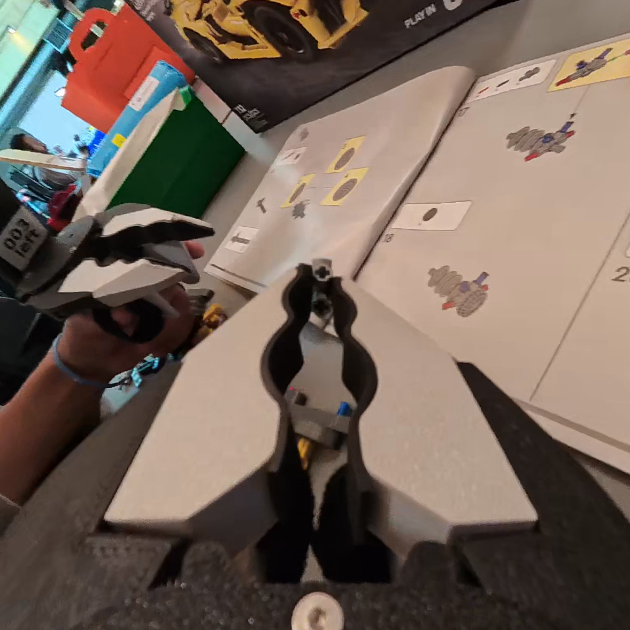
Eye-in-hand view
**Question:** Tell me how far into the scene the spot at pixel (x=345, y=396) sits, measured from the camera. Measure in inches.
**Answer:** 9.0 inches

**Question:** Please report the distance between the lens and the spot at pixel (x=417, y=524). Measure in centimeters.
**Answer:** 6.4 centimeters

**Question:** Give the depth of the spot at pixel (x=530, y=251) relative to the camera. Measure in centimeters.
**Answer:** 18.5 centimeters

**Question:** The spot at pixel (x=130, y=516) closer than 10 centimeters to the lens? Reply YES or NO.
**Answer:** YES

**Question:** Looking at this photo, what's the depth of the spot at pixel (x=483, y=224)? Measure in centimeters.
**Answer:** 21.2 centimeters

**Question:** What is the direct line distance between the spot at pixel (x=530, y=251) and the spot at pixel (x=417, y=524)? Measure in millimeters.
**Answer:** 155 millimeters

